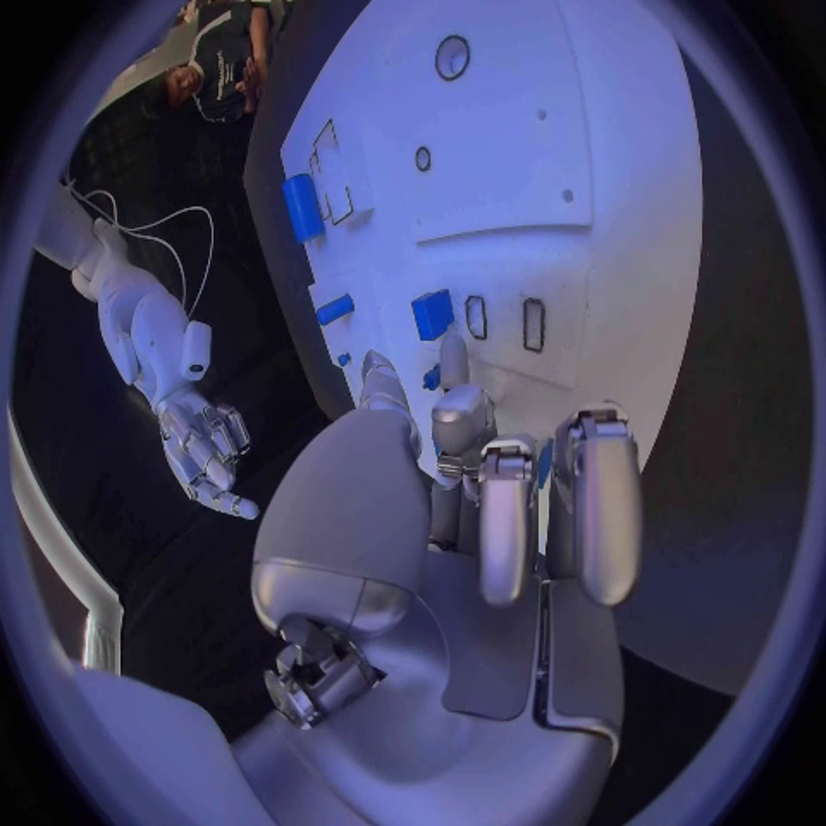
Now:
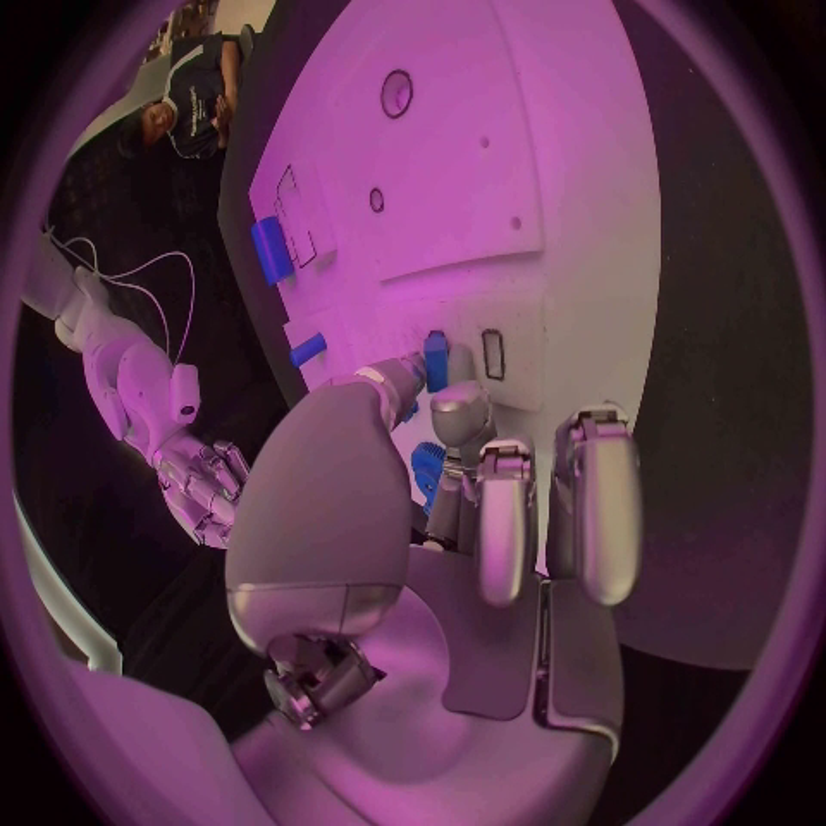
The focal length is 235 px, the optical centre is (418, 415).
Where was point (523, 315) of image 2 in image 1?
[568, 288]
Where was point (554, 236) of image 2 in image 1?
[603, 215]
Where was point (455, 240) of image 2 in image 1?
[503, 205]
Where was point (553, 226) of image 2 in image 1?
[602, 204]
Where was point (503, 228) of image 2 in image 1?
[554, 199]
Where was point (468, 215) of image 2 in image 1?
[520, 182]
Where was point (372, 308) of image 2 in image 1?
[407, 270]
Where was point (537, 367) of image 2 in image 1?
[577, 343]
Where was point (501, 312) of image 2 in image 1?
[545, 282]
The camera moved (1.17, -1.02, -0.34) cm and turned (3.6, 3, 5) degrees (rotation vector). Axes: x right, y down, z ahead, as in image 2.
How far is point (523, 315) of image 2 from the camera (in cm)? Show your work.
Match in image 1: (568, 288)
Lens distortion: too large to triangulate
Depth ≈ 10.4 cm
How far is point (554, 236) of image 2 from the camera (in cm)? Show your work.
Match in image 1: (603, 215)
Lens distortion: too large to triangulate
Depth ≈ 8.1 cm
